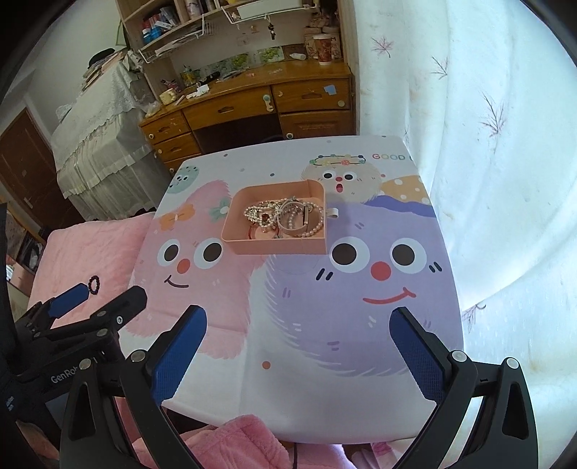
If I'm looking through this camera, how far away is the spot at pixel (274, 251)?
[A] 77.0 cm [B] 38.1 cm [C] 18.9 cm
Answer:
B
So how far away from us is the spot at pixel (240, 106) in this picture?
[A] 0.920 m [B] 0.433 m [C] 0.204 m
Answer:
A
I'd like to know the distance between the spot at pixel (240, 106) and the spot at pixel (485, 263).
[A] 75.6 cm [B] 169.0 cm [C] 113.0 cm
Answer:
C
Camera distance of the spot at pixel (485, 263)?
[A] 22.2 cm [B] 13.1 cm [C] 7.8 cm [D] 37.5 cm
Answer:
A
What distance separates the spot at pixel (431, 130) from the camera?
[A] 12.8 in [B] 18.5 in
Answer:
A
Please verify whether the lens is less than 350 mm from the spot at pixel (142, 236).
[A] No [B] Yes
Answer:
A
